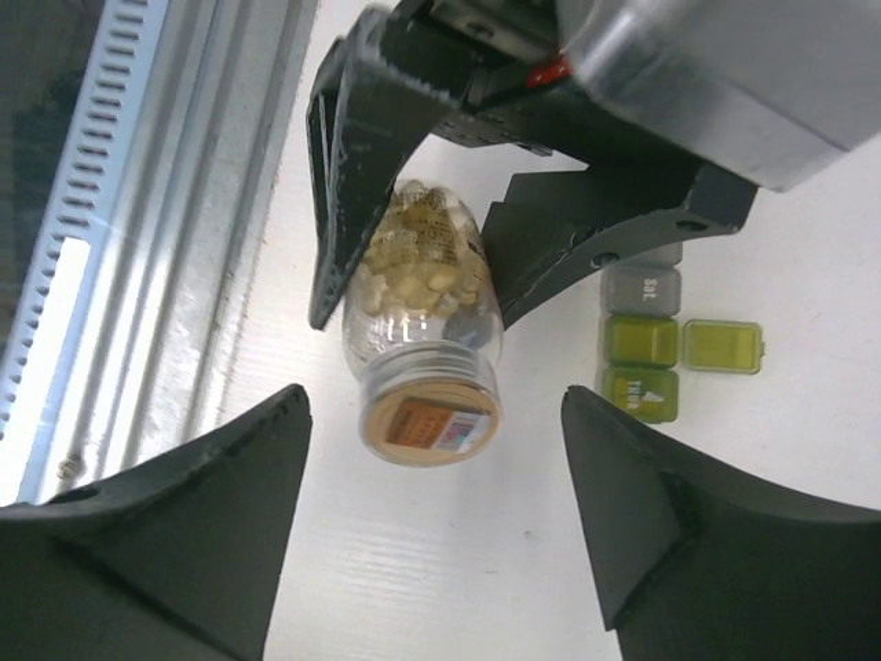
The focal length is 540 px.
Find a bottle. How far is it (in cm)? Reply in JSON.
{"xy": [420, 317], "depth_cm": 14.9}
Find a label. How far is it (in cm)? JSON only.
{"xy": [427, 426], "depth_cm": 14.4}
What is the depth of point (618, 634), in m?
0.11
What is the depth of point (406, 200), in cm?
18.1
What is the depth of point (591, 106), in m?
0.11
